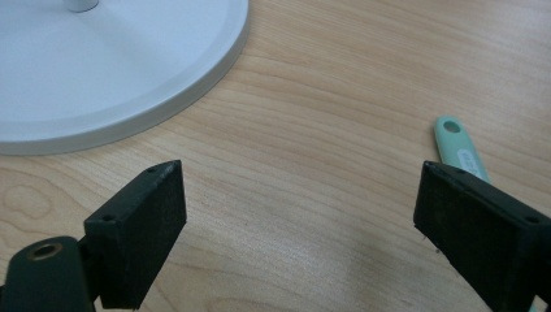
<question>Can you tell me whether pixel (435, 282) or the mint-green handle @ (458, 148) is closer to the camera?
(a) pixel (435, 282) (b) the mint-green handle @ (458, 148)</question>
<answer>a</answer>
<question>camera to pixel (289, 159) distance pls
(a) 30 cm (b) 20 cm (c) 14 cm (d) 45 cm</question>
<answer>c</answer>
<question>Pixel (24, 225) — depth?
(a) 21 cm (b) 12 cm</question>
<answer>b</answer>
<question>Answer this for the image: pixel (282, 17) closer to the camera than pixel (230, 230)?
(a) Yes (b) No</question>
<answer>b</answer>
